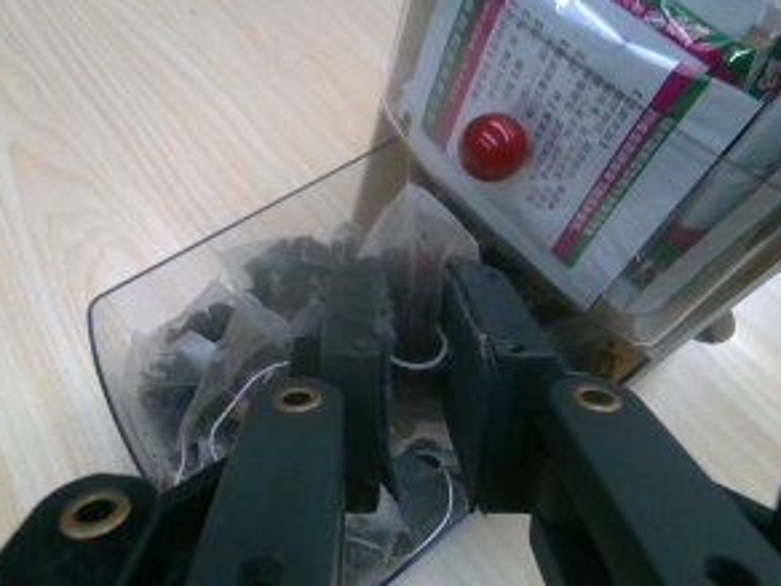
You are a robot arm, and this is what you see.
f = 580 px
<question>Which of these is closer to the viewer: the red knob or the drawer?</question>
<answer>The red knob.</answer>
<question>How wide is the red knob, for grasping purposes?</question>
<answer>Approximately 1.7 cm.</answer>
